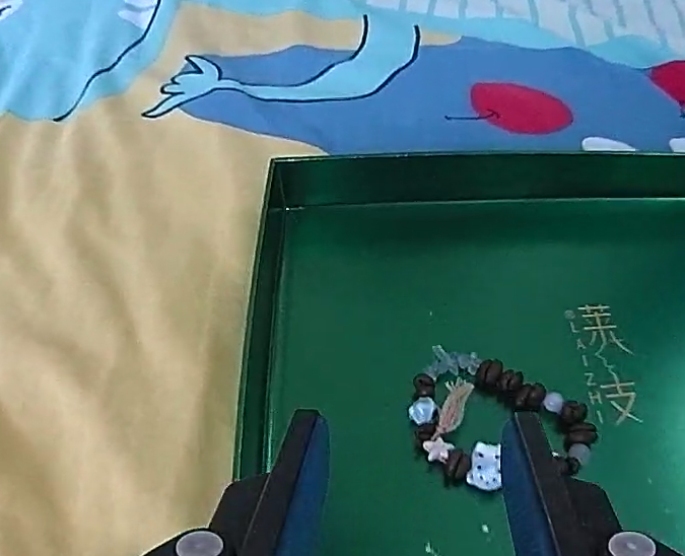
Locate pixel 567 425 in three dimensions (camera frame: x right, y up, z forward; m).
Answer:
(0.088, -0.059, 0.230)

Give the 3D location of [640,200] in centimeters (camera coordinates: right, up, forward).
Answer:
(16.5, 4.3, 31.8)

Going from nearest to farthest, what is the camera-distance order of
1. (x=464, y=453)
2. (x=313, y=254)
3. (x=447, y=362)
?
(x=464, y=453) → (x=447, y=362) → (x=313, y=254)

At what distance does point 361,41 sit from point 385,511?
0.35 m

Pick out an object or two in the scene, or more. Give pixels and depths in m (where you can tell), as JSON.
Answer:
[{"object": "green tray", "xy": [289, 183], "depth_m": 0.316}, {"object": "beaded bracelet", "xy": [482, 386]}]

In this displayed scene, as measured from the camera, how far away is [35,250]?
0.32 m

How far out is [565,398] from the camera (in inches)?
9.55

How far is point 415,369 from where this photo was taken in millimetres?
260

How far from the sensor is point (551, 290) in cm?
28.3

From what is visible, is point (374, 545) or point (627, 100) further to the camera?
point (627, 100)

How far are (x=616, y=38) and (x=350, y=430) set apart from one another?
0.38 m

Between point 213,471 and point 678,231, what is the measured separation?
26.1 cm

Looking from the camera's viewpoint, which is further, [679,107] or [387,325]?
[679,107]

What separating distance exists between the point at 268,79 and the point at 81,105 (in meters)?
0.14

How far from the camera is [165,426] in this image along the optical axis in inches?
9.72

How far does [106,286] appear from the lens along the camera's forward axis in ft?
0.99

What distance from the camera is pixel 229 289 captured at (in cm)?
29.5

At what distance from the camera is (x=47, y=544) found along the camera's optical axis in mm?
216
